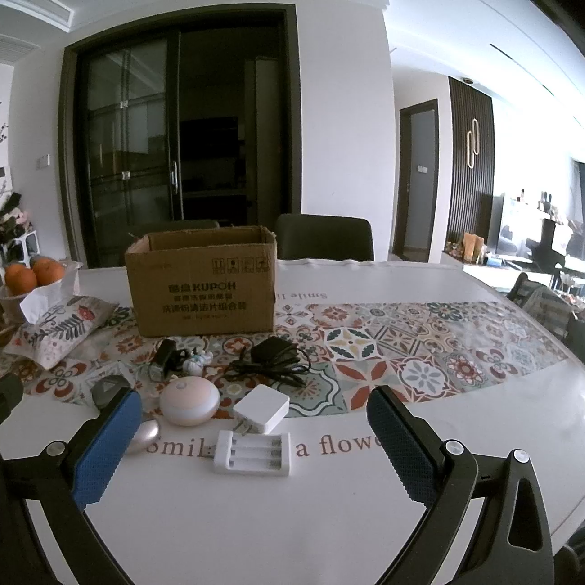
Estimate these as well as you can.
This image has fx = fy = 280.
With the gripper opened to 10 cm, will the cardboard box at x=193, y=281 fit between the fingers? Format: JSON
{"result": false}
I need the actual distance from the cardboard box at x=193, y=281 to the white battery holder at x=240, y=453, not the on-screen one. (in centimetres) Format: JSON
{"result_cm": 25.0}
